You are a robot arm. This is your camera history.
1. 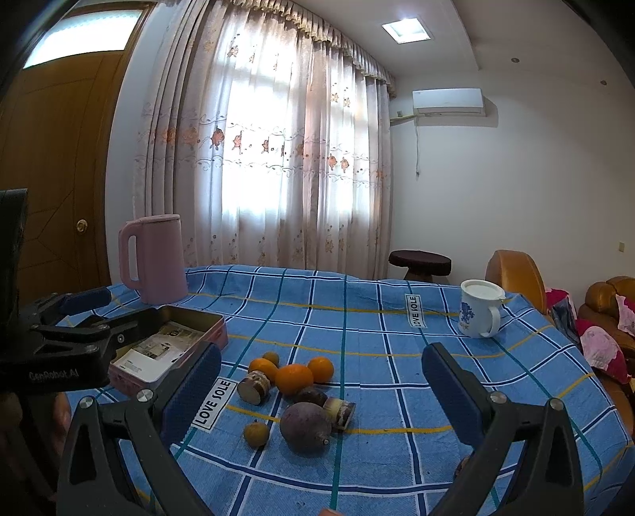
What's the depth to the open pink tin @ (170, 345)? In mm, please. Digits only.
349

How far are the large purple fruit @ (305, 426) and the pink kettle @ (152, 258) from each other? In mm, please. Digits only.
515

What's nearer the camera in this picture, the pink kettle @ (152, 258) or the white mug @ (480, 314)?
white mug

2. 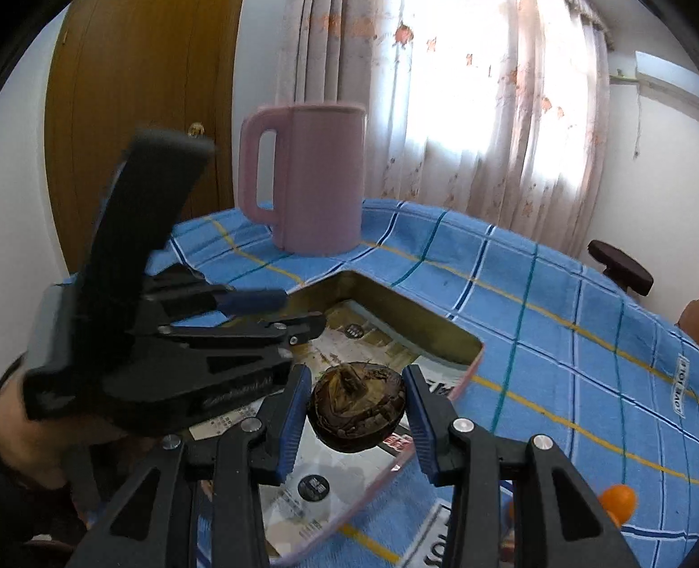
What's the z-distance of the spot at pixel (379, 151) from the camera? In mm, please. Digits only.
957

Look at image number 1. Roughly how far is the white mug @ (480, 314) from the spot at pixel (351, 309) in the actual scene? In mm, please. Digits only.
275

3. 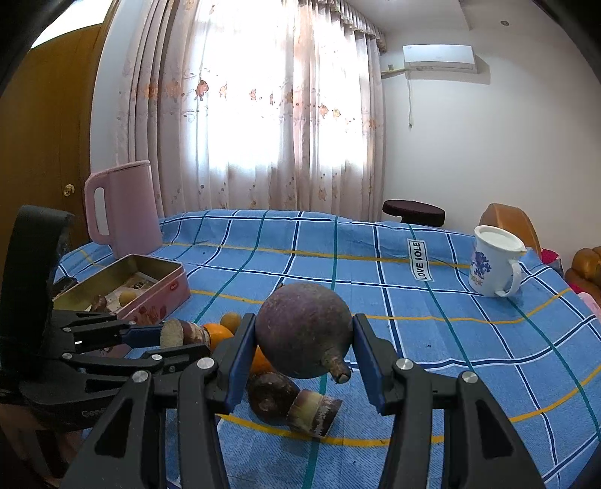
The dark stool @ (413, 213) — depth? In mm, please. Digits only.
1794

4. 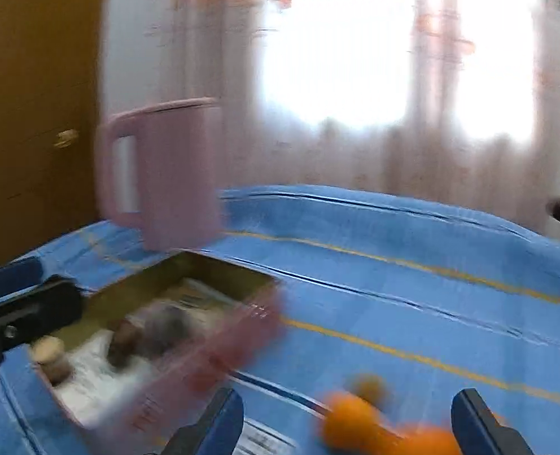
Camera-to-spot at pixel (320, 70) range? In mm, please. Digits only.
1153

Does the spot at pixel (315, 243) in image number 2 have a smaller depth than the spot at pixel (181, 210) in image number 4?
Yes.

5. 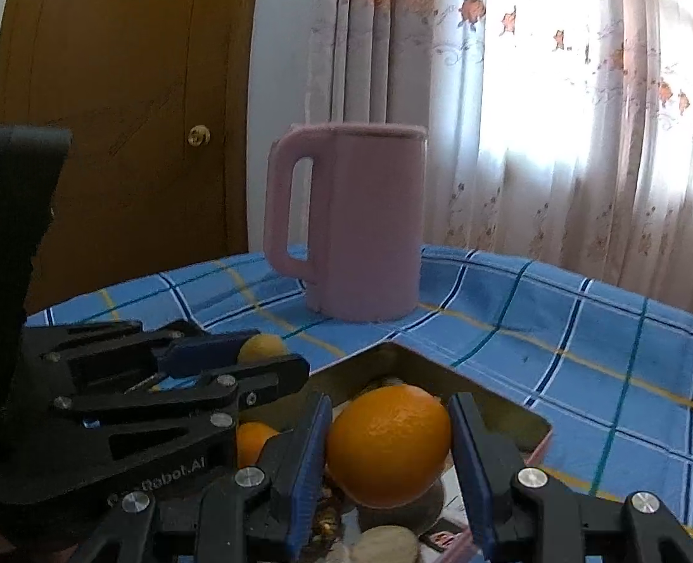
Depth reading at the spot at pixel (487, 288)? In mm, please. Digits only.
440

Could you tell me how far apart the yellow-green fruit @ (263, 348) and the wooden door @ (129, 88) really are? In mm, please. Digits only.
978

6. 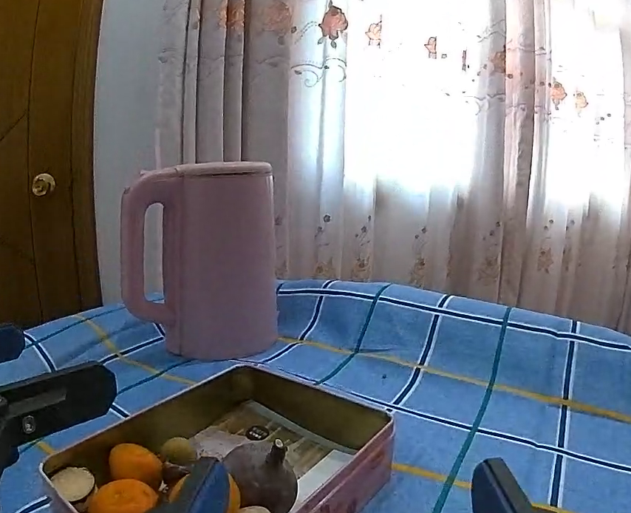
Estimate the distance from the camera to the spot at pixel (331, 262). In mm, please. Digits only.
1226

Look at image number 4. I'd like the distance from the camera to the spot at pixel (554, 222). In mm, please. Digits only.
1824

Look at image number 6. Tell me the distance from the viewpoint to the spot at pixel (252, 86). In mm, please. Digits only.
1081

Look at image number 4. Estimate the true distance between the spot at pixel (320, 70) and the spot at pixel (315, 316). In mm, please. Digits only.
1072

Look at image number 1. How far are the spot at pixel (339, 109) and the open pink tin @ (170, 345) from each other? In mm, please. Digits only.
2058

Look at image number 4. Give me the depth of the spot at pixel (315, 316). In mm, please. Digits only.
307

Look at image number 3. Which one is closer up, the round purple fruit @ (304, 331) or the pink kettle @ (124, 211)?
round purple fruit

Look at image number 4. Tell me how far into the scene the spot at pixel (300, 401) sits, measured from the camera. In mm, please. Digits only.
210

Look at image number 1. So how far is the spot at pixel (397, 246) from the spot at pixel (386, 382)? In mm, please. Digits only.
2498

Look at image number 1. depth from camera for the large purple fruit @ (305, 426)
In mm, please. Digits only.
186

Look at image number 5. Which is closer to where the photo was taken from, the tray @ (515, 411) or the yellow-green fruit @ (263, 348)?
yellow-green fruit

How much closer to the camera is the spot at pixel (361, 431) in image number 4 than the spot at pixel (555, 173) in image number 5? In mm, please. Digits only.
954

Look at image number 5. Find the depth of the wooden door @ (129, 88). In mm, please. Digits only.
802

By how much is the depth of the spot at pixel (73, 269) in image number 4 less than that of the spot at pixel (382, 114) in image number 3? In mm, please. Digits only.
1524

